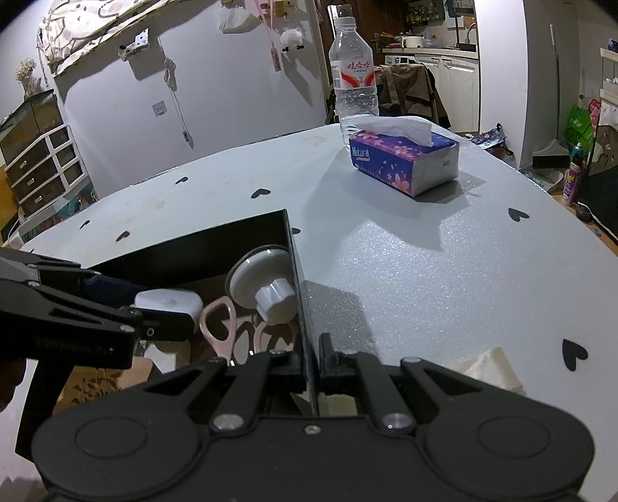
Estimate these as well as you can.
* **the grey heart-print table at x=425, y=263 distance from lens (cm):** 22.8
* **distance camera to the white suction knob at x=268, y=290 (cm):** 18.1
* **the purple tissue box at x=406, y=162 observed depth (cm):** 27.8
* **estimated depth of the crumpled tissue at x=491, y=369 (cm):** 14.1
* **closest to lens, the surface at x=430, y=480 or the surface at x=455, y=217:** surface at x=430, y=480
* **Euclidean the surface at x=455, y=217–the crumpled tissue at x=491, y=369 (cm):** 17.3
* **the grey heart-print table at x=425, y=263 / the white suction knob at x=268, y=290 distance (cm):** 13.1
